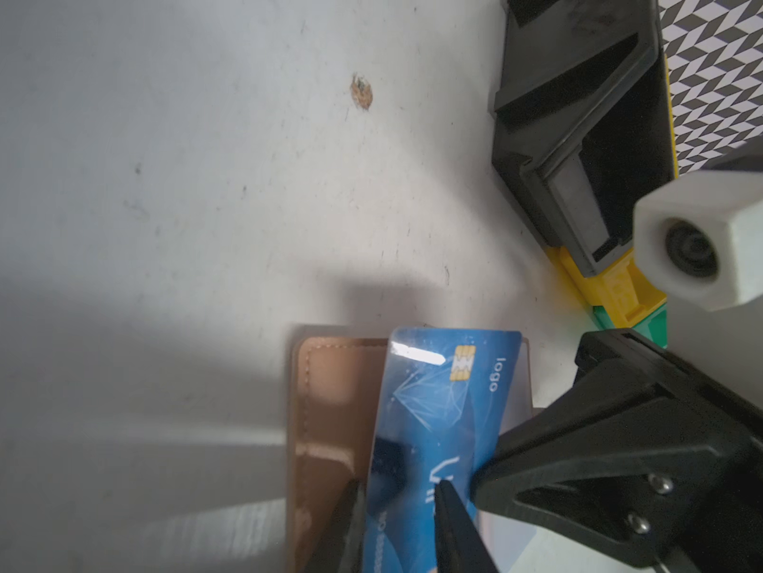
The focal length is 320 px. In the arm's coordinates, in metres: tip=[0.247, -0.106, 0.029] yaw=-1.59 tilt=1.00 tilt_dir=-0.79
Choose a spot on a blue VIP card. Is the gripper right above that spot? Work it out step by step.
Blue VIP card: at (448, 373)
Where the gripper would land: (382, 486)
Gap right in the picture: about 0.012 m
Gap up in the picture: about 0.031 m
Picture right, in the arm's axes = (cos(yaw), sin(yaw)) = (cos(-1.59), sin(-1.59)) = (-0.019, -1.000)
Picture up, in the arm's axes = (-sin(yaw), cos(yaw)) = (1.000, -0.019)
Move = gap right * picture right + gap up * picture up = 0.012 * (-0.019, -1.000) + 0.031 * (1.000, -0.019) = (0.031, -0.013) m
Target = tip + move = (0.247, -0.106) + (0.031, -0.013) = (0.278, -0.119) m
Distance to move = sqrt(0.031^2 + (-0.013)^2) = 0.034 m
Lined up (within 0.02 m)? 0.034 >= 0.02, so no
